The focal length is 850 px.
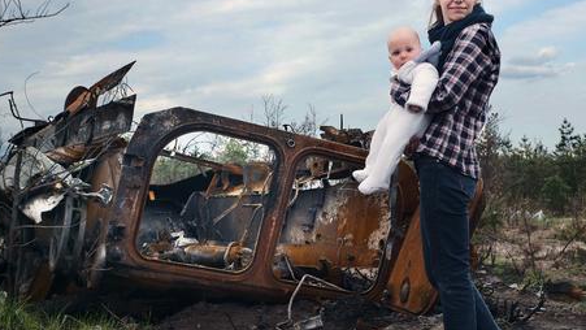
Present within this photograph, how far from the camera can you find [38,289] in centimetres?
643

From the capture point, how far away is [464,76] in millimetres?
3618

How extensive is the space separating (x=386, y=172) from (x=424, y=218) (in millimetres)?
274

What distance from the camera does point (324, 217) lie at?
6.39m

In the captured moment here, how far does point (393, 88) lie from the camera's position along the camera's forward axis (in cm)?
380

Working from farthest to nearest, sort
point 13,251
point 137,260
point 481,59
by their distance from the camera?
point 13,251
point 137,260
point 481,59

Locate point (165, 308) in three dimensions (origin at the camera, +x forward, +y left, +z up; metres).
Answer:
(6.17, 0.91, -1.03)

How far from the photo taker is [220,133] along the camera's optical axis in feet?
18.9

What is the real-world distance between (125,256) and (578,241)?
9.29m

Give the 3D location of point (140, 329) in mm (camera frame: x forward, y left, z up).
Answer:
(5756, 1018, -1103)

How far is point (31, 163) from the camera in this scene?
20.4 feet

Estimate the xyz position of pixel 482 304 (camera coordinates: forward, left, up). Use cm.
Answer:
(389, -88, -65)

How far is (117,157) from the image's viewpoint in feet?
19.8

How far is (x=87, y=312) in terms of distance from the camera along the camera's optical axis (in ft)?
19.6

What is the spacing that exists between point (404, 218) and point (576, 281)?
4145 millimetres

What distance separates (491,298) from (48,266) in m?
3.39

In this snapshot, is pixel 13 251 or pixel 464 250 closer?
pixel 464 250

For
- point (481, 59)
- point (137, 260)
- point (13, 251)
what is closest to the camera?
point (481, 59)

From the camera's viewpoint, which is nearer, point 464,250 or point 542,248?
point 464,250

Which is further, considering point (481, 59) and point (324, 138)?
point (324, 138)

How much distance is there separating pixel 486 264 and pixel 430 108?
22.6 feet

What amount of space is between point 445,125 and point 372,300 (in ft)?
8.77

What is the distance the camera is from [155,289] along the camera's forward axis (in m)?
5.78
